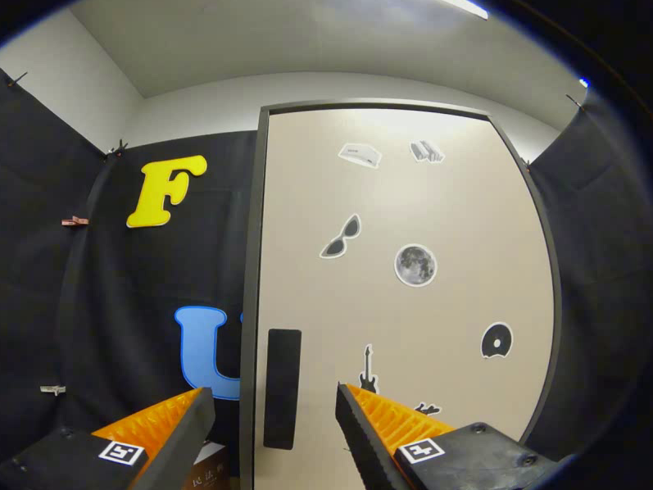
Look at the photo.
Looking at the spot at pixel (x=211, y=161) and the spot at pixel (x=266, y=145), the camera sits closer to the spot at pixel (x=266, y=145).
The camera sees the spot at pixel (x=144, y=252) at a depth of 28 inches.
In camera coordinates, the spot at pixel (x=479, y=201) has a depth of 12 inches.
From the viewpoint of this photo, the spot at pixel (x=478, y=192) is 12 inches away.
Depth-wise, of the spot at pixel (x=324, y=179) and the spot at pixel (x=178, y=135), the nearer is the spot at pixel (x=324, y=179).
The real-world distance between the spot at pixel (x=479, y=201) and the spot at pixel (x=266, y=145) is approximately 12 inches.
